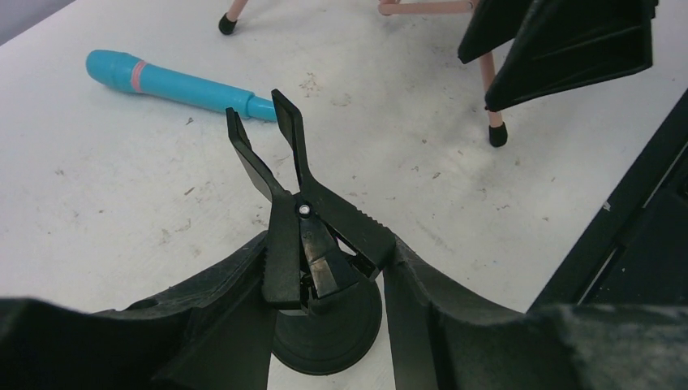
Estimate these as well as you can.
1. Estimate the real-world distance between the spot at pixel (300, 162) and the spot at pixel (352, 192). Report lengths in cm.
26 cm
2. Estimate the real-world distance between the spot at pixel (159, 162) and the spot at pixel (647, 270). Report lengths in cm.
54 cm
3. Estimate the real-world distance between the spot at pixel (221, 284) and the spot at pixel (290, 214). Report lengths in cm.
4 cm
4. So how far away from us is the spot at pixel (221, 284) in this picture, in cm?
9 cm
